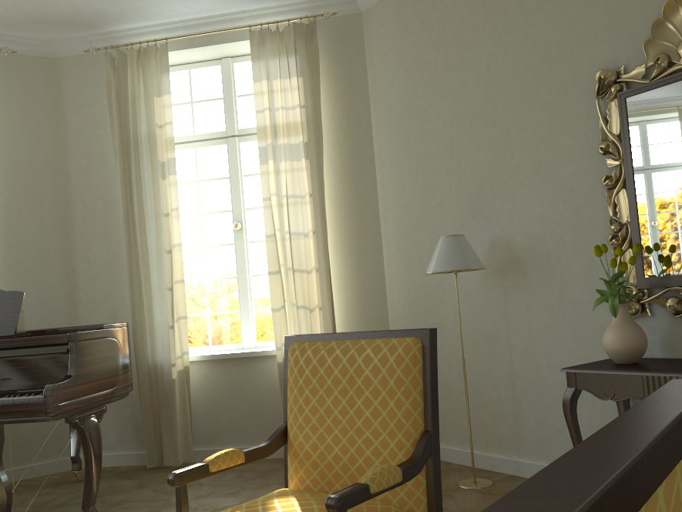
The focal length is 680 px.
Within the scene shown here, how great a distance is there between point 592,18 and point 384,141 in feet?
6.29

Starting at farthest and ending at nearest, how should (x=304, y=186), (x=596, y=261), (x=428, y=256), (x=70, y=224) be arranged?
(x=70, y=224) > (x=304, y=186) > (x=428, y=256) > (x=596, y=261)

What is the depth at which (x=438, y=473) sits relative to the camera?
2.17m

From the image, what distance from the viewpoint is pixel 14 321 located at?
12.6 feet

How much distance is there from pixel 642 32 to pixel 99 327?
3.38 m

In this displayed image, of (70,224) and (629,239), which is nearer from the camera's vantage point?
(629,239)

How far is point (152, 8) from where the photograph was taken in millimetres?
5407

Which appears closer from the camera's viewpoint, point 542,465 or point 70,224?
point 542,465

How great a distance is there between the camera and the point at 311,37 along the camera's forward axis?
17.7ft

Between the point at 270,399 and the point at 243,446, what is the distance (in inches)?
17.7

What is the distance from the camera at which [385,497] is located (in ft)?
7.23

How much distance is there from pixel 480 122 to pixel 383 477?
122 inches

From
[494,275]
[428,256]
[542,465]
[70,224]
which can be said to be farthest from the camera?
[70,224]

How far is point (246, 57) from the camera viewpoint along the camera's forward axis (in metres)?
5.98

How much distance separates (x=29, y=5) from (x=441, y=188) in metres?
3.36

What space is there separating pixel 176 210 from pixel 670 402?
17.0 feet

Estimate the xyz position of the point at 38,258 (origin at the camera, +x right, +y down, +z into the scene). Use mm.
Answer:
(-2506, 23, 5726)

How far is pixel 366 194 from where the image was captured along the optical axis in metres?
5.43

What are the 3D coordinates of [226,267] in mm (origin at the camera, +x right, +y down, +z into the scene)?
(-986, 97, 5934)

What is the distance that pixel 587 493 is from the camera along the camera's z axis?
1.20 ft

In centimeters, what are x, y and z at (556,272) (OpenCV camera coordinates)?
(128, 10, 403)

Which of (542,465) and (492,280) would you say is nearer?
(542,465)

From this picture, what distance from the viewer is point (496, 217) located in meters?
4.41
